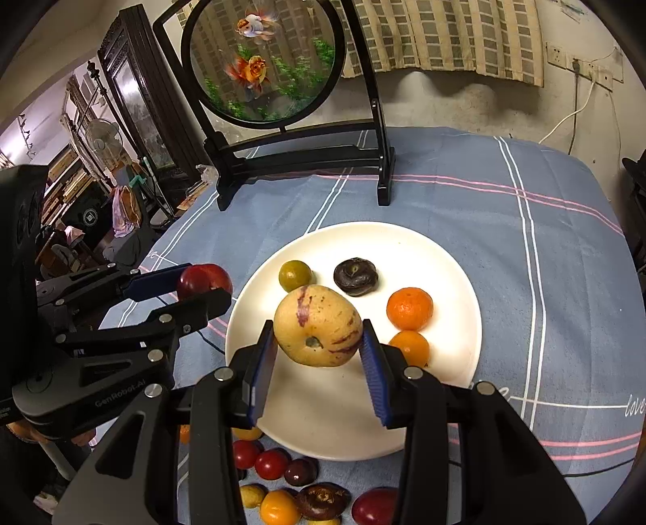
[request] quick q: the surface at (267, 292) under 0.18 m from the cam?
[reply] nope
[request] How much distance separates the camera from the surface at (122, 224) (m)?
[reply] 1.585 m
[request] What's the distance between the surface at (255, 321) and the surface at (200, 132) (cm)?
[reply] 157.8 cm
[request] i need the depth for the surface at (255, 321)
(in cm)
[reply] 27.4 cm
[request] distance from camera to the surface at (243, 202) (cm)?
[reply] 47.5 cm
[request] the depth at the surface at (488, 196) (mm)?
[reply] 286 mm
